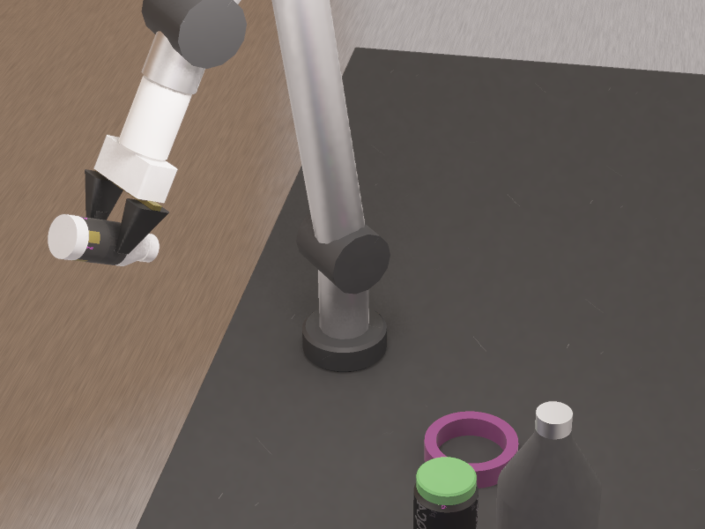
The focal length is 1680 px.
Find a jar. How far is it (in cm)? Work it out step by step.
Location: (445, 495)
Edge pixels: (413, 492), (478, 492)
Apparent size = 478 - 413 = 65 px
Actual size ≈ 6.3 cm
Distance = focal length × actual size / apparent size = 1680 × 6.3 / 65 = 162.8 cm
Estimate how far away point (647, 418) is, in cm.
186.7
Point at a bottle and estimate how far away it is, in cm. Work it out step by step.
Location: (95, 242)
Edge pixels: (100, 263), (106, 221)
Apparent size = √((106 - 100)² + (263 - 221)²) = 42 px
Actual size ≈ 4.3 cm
Distance = focal length × actual size / apparent size = 1680 × 4.3 / 42 = 172.0 cm
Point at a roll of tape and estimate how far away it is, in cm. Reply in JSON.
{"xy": [477, 428], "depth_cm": 183.9}
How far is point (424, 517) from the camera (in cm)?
163.2
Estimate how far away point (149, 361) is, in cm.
303.5
